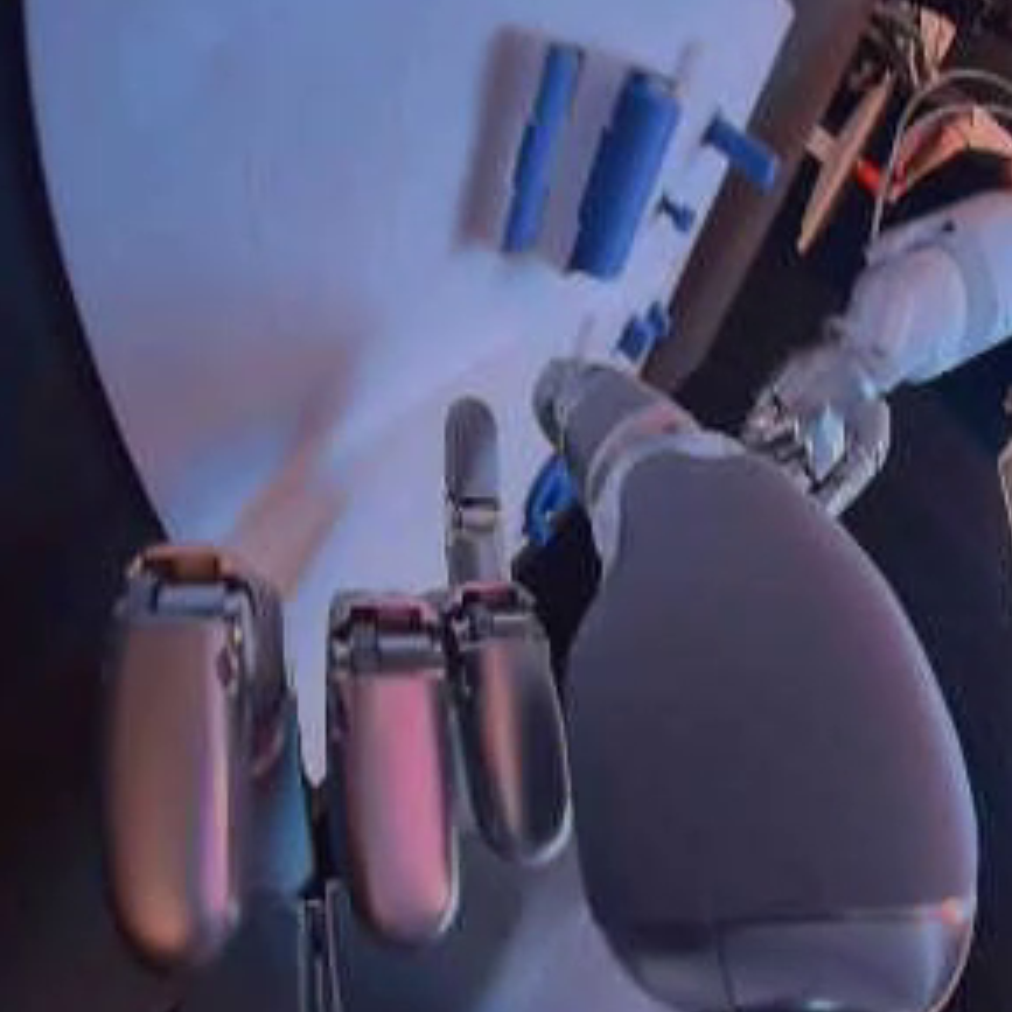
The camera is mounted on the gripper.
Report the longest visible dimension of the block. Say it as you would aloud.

six centimetres

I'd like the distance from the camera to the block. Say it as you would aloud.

fourteen centimetres

